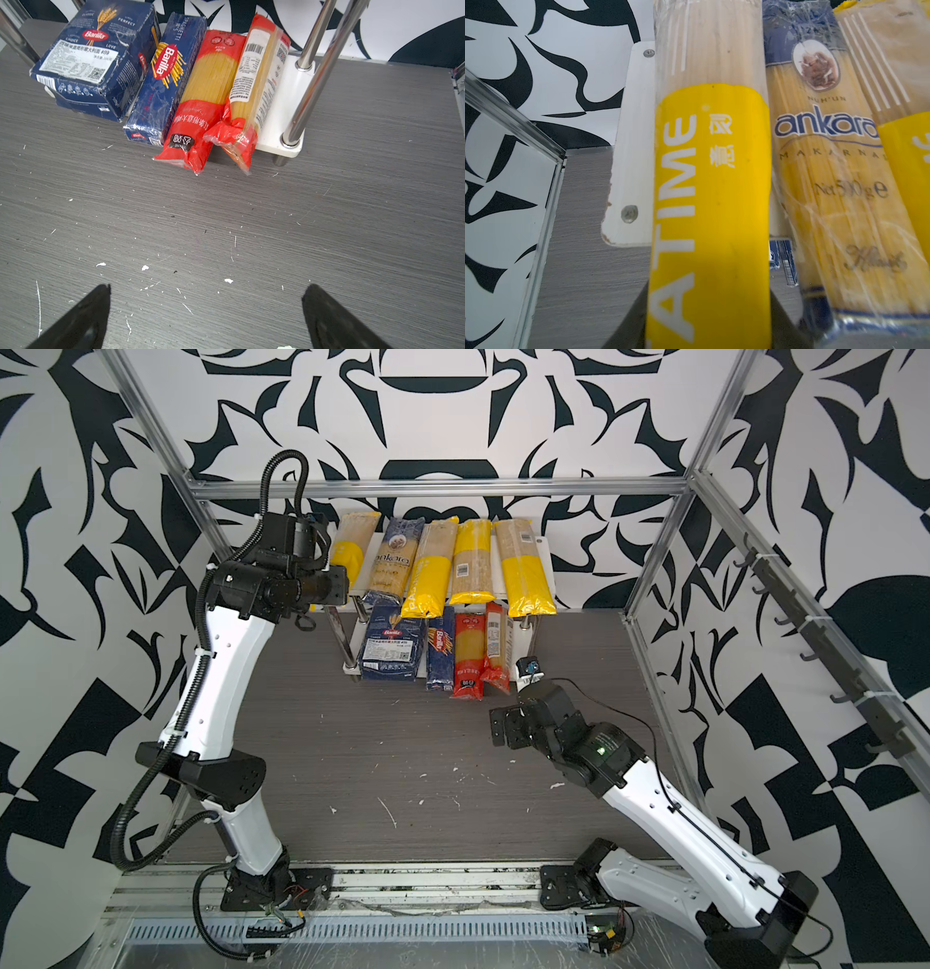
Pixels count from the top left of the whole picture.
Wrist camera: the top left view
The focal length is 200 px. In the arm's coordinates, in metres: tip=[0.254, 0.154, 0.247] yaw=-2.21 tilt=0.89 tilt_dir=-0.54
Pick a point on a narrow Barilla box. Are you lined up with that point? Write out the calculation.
Narrow Barilla box: pixel (161, 86)
Spot straight below the gripper: (224, 280)
Offset right in the image: about -0.087 m
Offset up in the image: about 0.267 m
Image right, in the arm's axes = (cos(yaw), sin(yaw)) = (cos(-2.21), sin(-2.21)) = (-0.597, -0.803)
Image up, in the arm's axes = (-sin(yaw), cos(yaw)) = (0.803, -0.597)
Move = offset right * image right + offset up * image up = -0.087 * (-0.597, -0.803) + 0.267 * (0.803, -0.597) = (0.266, -0.090) m
Goal = tip + move = (0.254, 0.154) + (0.266, -0.090) = (0.520, 0.064) m
Length of the move = sqrt(0.266^2 + (-0.090)^2) = 0.281 m
Lined up (within 0.02 m)? 0.281 >= 0.02, so no
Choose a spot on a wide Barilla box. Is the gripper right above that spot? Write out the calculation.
Wide Barilla box: pixel (93, 59)
Spot straight below the gripper: (224, 280)
Offset right in the image: about -0.192 m
Offset up in the image: about 0.305 m
Image right, in the arm's axes = (cos(yaw), sin(yaw)) = (cos(-2.21), sin(-2.21)) = (-0.597, -0.803)
Image up, in the arm's axes = (-sin(yaw), cos(yaw)) = (0.803, -0.597)
Move = offset right * image right + offset up * image up = -0.192 * (-0.597, -0.803) + 0.305 * (0.803, -0.597) = (0.360, -0.028) m
Goal = tip + move = (0.254, 0.154) + (0.360, -0.028) = (0.614, 0.126) m
Length of the move = sqrt(0.360^2 + (-0.028)^2) = 0.361 m
Lined up (within 0.02 m)? 0.361 >= 0.02, so no
